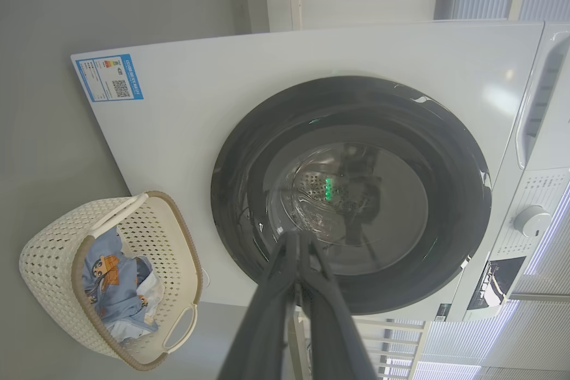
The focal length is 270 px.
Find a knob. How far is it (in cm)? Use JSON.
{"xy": [531, 221], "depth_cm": 41.6}
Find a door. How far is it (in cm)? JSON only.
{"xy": [349, 197], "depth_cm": 50.5}
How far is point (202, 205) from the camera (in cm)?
51.6
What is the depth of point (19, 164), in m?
0.36
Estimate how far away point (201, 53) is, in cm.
37.8
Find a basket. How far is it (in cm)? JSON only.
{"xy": [55, 256], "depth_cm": 33.8}
